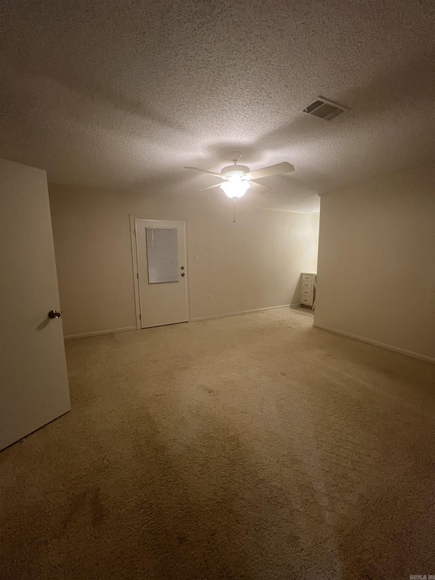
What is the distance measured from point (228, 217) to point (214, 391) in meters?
3.44

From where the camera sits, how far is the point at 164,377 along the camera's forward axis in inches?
102

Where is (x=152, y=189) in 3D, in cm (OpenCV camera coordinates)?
(-102, -158, 369)

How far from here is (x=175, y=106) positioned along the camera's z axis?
5.38 ft

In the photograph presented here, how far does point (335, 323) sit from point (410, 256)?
1.51 m

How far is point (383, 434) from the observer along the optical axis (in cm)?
177

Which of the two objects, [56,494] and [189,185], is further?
[189,185]

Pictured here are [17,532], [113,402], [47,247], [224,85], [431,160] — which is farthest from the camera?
[431,160]

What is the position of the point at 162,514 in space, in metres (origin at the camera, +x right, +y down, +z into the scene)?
(-0.29, 1.17, 1.23)

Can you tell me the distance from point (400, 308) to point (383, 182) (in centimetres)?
174

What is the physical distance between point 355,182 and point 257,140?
2118 millimetres

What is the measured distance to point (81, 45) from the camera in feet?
3.80

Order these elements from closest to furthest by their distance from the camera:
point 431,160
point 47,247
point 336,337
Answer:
point 47,247 → point 431,160 → point 336,337

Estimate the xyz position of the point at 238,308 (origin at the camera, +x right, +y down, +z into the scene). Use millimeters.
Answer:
(464, 398, 5102)

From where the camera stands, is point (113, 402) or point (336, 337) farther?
point (336, 337)

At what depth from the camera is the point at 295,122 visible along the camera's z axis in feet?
6.10

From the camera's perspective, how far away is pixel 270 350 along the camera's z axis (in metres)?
3.27

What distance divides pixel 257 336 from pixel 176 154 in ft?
9.11

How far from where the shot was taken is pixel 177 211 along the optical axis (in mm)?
4211

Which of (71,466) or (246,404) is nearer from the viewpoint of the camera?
(71,466)

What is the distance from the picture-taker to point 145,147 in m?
2.25

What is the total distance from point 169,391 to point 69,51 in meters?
2.50

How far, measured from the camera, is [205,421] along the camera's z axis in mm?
1915
